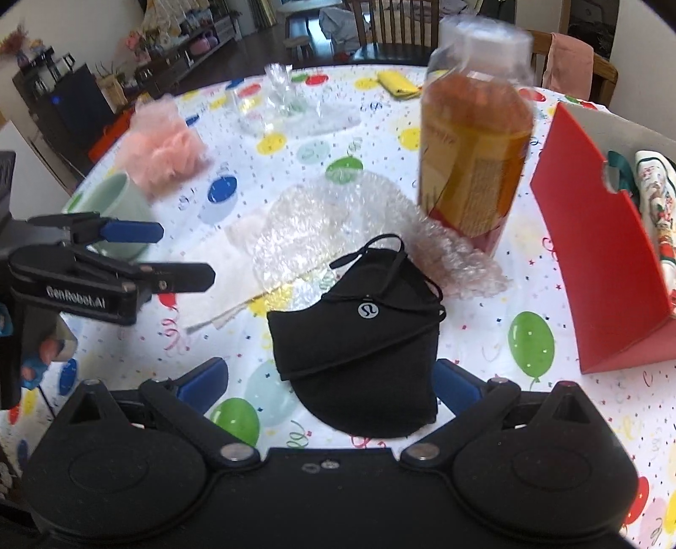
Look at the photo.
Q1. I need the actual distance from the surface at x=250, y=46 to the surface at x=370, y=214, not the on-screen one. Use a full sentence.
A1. The straight-line distance between the surface at x=250, y=46 and the surface at x=370, y=214 is 153.3 inches.

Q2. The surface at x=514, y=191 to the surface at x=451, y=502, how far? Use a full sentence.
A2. The real-world distance between the surface at x=514, y=191 and the surface at x=451, y=502 is approximately 6.7 inches.

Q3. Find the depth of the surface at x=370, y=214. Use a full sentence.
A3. In camera coordinates, the surface at x=370, y=214 has a depth of 10.1 inches.

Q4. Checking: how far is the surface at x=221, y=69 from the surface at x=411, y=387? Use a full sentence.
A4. The Euclidean distance from the surface at x=221, y=69 to the surface at x=411, y=387 measures 138.3 inches.

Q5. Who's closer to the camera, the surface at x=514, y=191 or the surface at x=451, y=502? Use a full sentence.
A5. Looking at the surface at x=514, y=191 and the surface at x=451, y=502, the camera sits closer to the surface at x=451, y=502.

